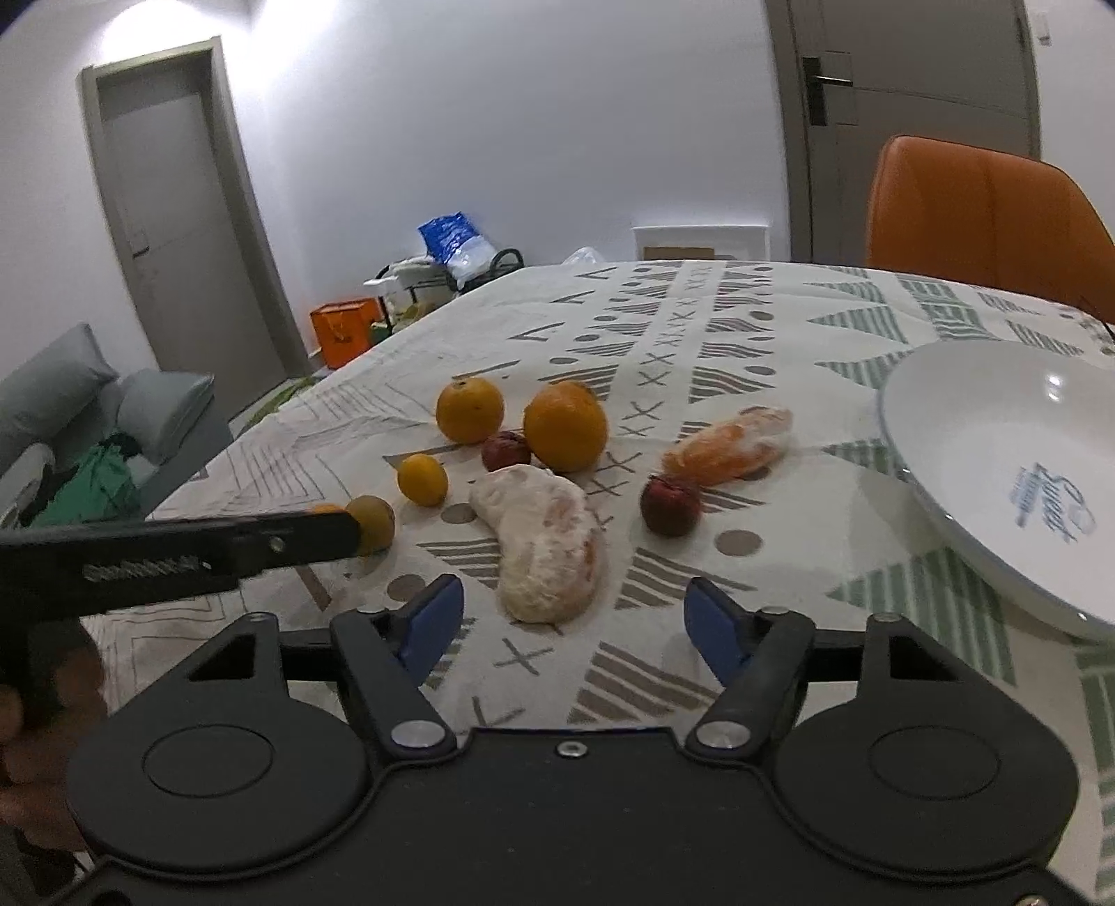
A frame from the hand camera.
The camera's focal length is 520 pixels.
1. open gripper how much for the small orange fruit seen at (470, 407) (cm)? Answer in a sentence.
The physical width of the small orange fruit seen at (470, 407) comes out to 3.7 centimetres.
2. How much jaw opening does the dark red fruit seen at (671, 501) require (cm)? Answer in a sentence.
The span of the dark red fruit seen at (671, 501) from edge to edge is 2.5 centimetres.
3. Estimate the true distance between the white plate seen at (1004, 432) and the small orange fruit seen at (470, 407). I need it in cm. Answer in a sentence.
Between the white plate seen at (1004, 432) and the small orange fruit seen at (470, 407), the distance is 29.1 centimetres.
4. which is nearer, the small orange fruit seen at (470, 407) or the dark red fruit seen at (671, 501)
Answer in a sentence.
When the small orange fruit seen at (470, 407) and the dark red fruit seen at (671, 501) are compared by distance to the camera, the closer is the dark red fruit.
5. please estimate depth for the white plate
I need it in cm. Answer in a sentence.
The white plate sits 20.2 centimetres from the camera.
